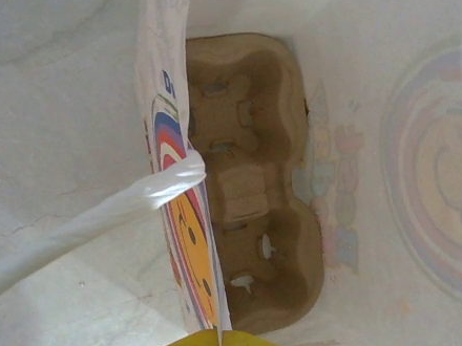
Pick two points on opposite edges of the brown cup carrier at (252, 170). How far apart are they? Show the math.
True size ≈ 19.1 cm
Opposite edges: (237, 35), (271, 330)
Apparent size = √((271 − 237)² + (330 − 35)²) = 297 px
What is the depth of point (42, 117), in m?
0.310
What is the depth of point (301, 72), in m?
0.274
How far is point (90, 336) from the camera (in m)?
0.326
